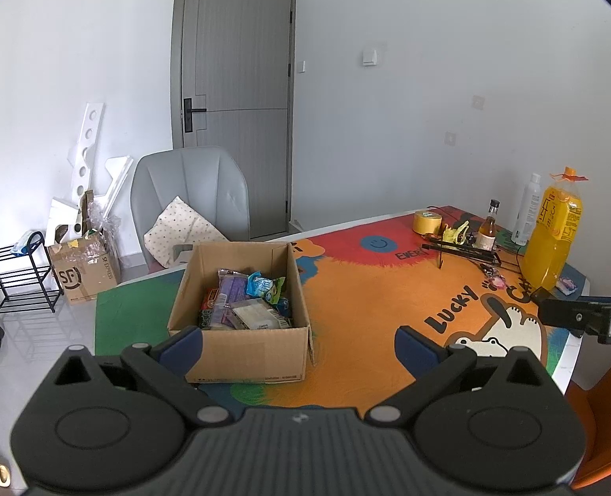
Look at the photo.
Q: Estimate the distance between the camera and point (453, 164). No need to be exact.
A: 1043 millimeters.
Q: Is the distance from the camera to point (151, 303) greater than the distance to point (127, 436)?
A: Yes.
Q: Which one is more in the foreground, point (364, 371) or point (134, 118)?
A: Point (364, 371).
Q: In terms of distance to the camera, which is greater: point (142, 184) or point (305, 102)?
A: Point (305, 102).
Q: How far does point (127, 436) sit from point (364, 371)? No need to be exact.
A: 364 millimeters.
